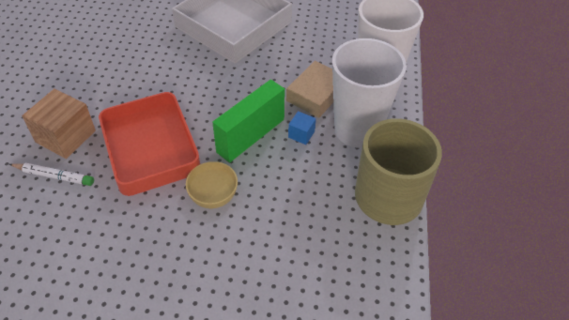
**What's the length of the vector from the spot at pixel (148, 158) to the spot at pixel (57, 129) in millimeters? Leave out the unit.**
94

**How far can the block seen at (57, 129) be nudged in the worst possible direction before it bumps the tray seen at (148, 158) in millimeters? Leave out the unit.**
7

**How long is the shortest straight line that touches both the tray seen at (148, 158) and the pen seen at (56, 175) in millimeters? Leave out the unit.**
20

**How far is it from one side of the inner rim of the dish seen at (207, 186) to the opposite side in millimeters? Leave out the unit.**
48

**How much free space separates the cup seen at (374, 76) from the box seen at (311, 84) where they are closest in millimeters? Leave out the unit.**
16

